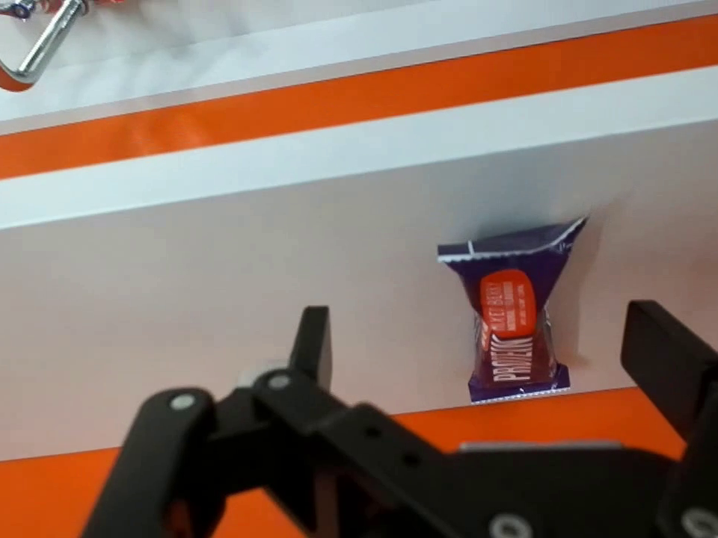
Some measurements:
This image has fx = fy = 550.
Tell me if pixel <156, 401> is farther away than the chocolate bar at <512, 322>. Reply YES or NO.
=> NO.
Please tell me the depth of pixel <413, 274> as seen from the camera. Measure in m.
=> Around 0.217 meters.
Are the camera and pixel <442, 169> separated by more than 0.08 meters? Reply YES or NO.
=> YES.
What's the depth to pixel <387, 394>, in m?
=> Maybe 0.297 meters.
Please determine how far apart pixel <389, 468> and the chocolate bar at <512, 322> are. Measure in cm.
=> The distance is about 12.5 centimeters.
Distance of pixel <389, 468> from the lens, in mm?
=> Depth: 82 millimeters.
